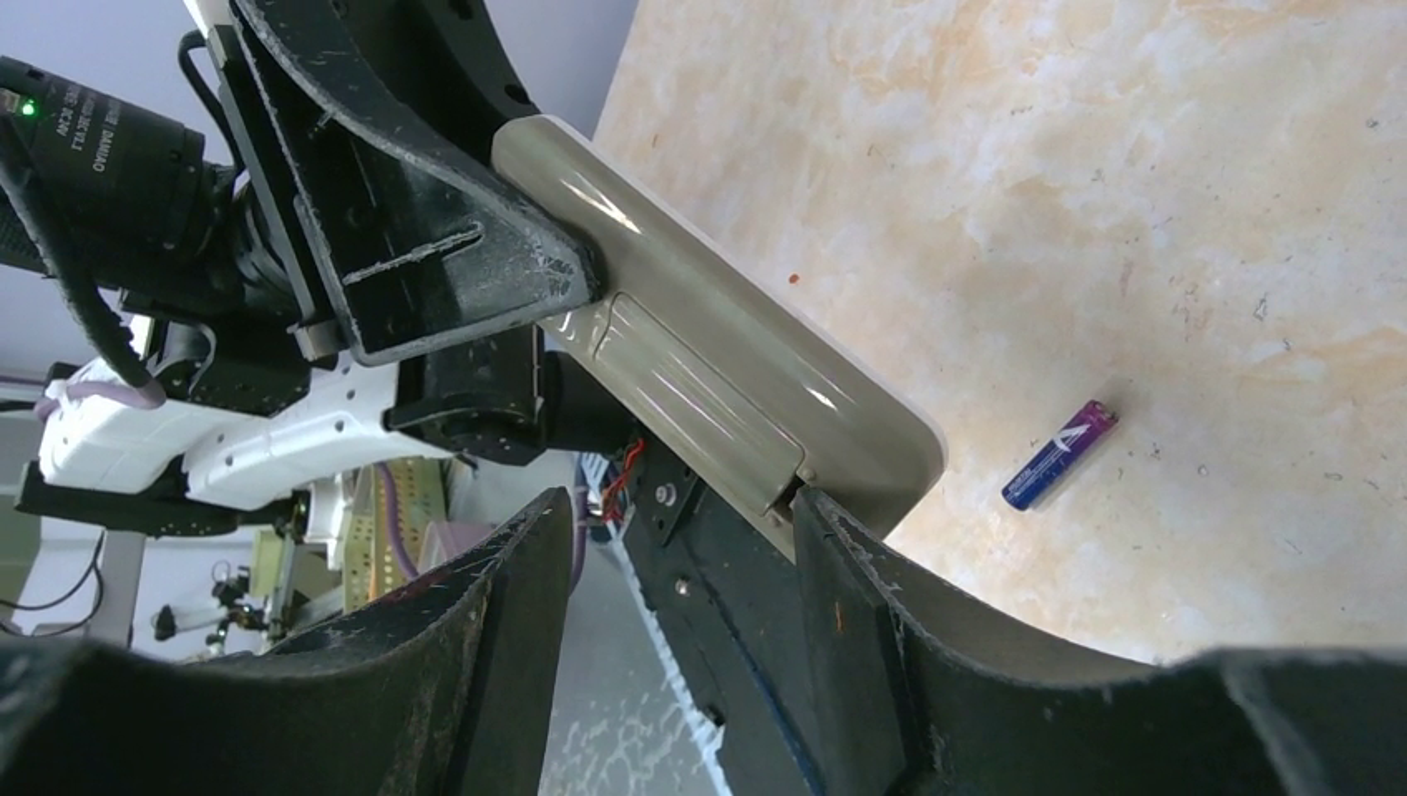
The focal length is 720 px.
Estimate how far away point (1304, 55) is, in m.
0.19
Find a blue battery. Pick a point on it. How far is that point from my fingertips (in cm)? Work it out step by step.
Where the fingertips would meet: at (684, 502), depth ≈ 14.9 cm
Blue battery: at (1092, 422), depth ≈ 21.9 cm
Ahead = object depth - fingertip depth = 21.9 - 14.9 = 7.0 cm
Right of the fingertips ≈ 12.3 cm
Down from the fingertips ≈ -1.5 cm
Straight-line distance = sqrt(ahead^2 + right^2 + down^2) = sqrt(7.0^2 + 12.3^2 + (-1.5)^2) = 14.2 cm
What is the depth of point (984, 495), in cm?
25.8
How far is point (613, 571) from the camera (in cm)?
48.5
